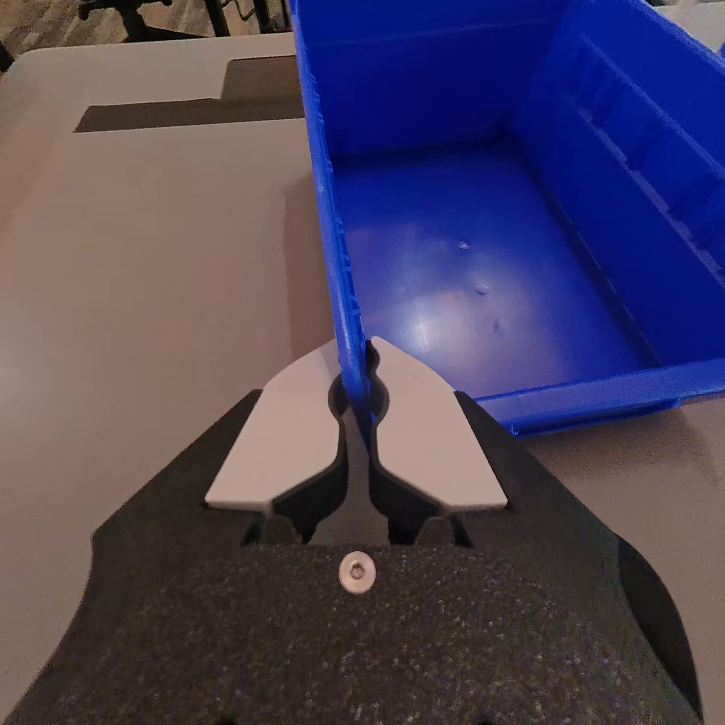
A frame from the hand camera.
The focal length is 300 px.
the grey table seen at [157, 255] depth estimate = 0.245 meters.
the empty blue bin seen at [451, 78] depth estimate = 0.250 meters.
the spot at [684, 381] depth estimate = 0.132 meters.
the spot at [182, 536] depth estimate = 0.057 meters.
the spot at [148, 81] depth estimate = 0.359 meters.
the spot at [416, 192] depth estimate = 0.268 meters.
